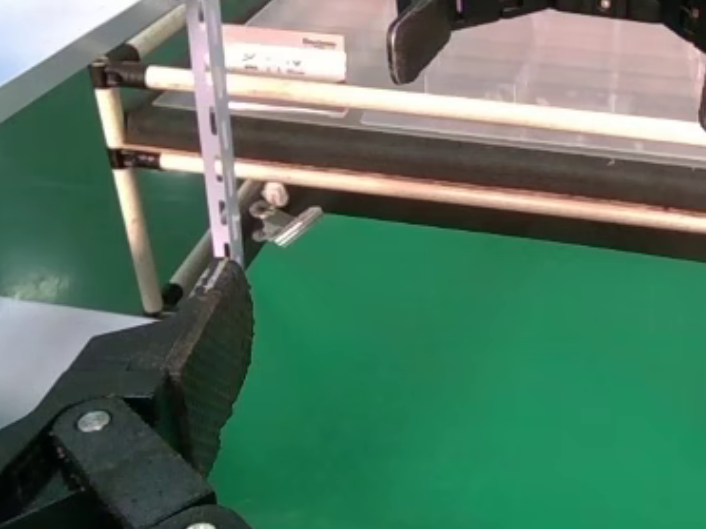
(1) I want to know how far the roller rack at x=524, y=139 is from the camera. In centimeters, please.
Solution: roughly 99.9cm
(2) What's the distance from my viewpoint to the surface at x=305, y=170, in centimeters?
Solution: roughly 103.9cm
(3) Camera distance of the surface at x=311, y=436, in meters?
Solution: roughly 0.613m
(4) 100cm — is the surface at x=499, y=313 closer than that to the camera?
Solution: yes
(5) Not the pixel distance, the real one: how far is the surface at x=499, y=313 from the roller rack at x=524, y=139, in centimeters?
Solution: roughly 35.6cm
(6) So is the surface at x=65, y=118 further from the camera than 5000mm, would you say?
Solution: no
